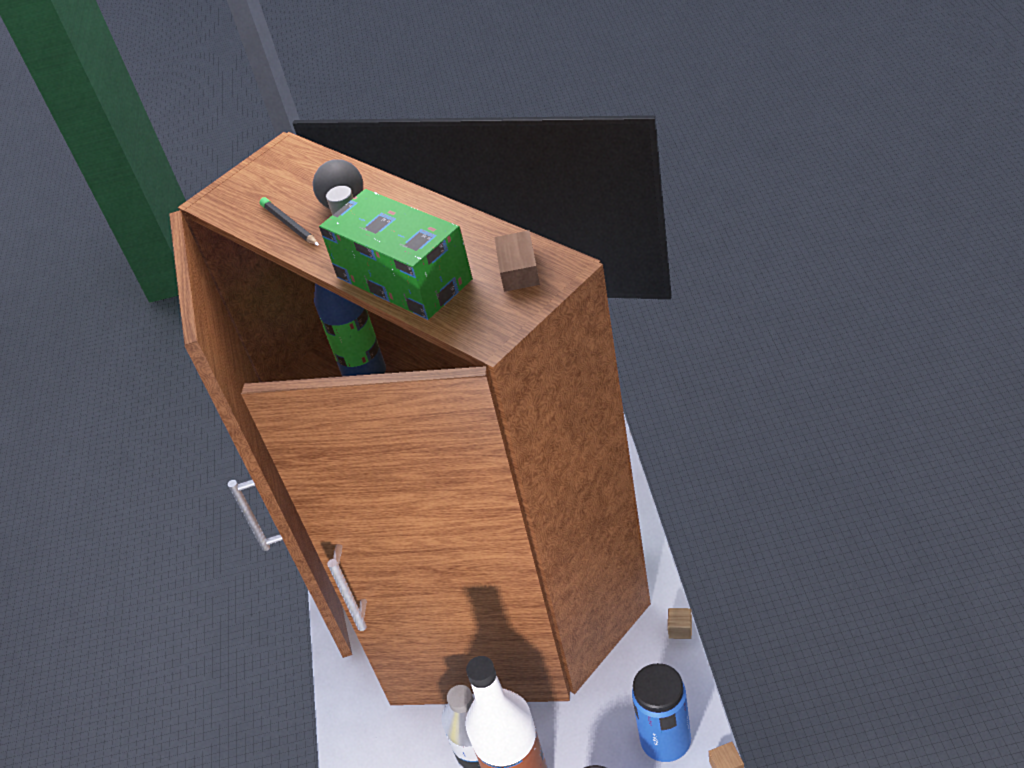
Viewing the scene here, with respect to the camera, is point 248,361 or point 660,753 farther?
point 248,361

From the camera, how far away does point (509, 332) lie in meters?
1.145

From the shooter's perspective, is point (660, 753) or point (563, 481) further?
point (660, 753)

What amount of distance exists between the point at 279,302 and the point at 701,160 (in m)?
2.325

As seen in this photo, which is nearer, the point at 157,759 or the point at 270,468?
the point at 270,468

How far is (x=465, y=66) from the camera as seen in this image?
424.0 centimetres

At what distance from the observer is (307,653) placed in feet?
8.567

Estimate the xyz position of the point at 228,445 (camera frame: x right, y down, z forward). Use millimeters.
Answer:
(-749, 163, 3103)

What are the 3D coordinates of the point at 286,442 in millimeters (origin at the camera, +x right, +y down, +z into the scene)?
(-230, 60, 1197)

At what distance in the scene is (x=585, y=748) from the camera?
150.0cm

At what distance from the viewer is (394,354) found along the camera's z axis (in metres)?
1.603

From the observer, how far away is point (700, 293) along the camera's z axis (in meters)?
3.210

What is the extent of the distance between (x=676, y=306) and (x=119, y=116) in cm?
162.7

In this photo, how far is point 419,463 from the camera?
1.208m

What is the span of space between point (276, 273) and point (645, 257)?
23.44 inches

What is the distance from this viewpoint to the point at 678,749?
1447 mm

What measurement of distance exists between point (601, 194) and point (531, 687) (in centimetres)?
72.4

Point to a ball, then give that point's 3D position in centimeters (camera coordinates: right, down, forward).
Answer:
(336, 178), at (-19.3, -22.6, 128.8)
